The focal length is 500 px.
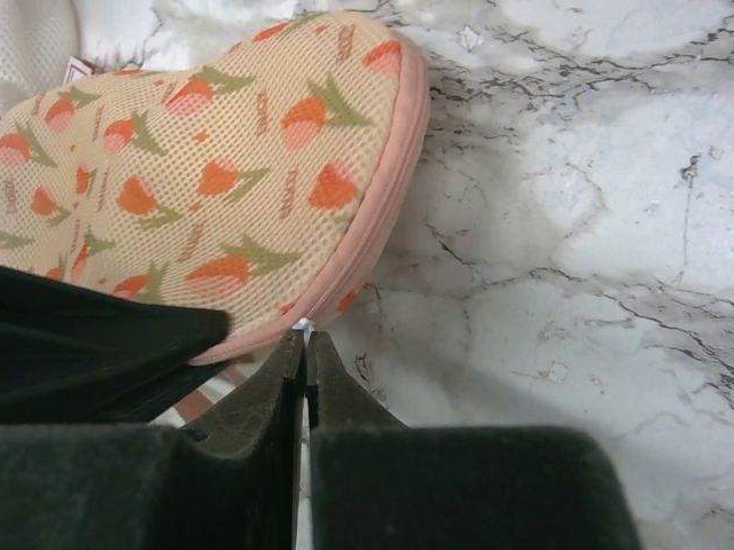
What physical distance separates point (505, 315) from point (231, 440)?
0.156 metres

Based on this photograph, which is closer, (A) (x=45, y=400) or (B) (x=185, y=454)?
(B) (x=185, y=454)

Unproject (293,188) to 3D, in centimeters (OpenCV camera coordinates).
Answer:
(-2.6, -3.0, 17.0)

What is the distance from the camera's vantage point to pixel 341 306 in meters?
0.165

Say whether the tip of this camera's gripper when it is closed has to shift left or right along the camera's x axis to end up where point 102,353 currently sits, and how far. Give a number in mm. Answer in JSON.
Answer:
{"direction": "left", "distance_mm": 56}

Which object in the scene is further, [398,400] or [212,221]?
[398,400]

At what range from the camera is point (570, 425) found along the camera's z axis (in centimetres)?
19.4

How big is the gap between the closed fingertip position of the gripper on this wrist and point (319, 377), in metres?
0.048

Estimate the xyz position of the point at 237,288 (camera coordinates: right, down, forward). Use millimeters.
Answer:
(-43, 4, 164)

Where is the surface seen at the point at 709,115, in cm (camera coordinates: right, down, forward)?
(11.4, -5.4, 17.4)

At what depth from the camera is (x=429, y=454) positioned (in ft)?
0.110

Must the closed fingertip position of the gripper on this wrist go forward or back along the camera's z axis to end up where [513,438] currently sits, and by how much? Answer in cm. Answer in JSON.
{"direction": "back", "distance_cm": 11.3}

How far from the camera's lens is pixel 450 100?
8.54 inches

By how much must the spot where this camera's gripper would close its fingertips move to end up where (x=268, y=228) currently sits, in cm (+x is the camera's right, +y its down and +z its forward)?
(-1.5, -3.5, 2.0)

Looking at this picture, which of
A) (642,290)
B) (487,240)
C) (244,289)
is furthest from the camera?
(487,240)

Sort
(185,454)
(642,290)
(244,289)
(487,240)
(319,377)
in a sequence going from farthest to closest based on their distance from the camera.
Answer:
(487,240) > (642,290) > (244,289) > (319,377) > (185,454)

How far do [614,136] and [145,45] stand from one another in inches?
11.27

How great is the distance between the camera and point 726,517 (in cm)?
17.1

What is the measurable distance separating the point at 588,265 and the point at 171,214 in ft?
0.524

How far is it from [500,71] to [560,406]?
135 millimetres

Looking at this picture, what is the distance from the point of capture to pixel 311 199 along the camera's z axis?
0.165 metres

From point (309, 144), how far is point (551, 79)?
3.90 inches

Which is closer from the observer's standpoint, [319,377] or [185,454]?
[185,454]

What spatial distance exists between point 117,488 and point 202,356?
0.125 meters

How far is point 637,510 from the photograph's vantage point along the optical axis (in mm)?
184

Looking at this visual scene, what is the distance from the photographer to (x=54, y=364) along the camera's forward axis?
128mm

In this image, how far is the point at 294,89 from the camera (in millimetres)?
187
